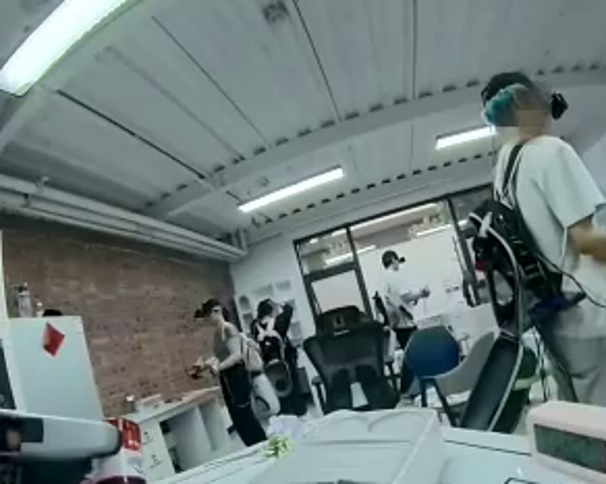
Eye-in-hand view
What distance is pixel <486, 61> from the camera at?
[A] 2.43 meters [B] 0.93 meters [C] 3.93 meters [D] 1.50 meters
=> A
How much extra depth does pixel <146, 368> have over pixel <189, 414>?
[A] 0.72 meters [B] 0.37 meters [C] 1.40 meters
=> B
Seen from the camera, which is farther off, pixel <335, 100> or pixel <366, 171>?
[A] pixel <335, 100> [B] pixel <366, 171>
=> B
